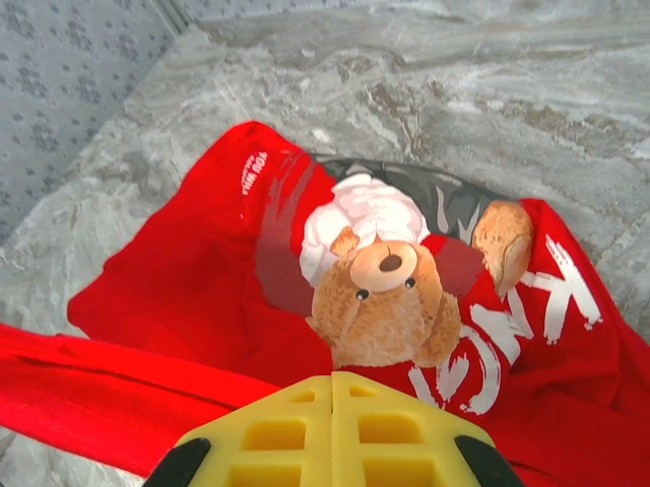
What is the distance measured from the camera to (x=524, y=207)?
27.1 centimetres

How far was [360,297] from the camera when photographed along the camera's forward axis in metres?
0.303

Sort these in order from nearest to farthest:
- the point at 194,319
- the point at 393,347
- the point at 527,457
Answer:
the point at 527,457 → the point at 393,347 → the point at 194,319

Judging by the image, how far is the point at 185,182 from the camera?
0.492m

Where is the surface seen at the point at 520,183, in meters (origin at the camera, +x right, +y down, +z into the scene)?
(0.166, -0.052, 0.337)

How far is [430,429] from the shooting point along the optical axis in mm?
65

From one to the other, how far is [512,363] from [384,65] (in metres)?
0.388

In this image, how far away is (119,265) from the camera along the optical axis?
0.449 meters

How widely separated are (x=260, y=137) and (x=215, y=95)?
0.586 feet

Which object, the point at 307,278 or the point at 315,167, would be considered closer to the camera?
the point at 307,278

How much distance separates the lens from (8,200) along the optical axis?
0.633 metres

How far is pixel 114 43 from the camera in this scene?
0.718 m

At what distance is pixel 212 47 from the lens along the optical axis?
26.65 inches

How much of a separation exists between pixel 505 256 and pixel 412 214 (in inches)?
3.29

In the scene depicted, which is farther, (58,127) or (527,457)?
(58,127)

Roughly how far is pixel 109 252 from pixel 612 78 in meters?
0.567

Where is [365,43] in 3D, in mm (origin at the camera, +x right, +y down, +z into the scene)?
(51, -267, 524)
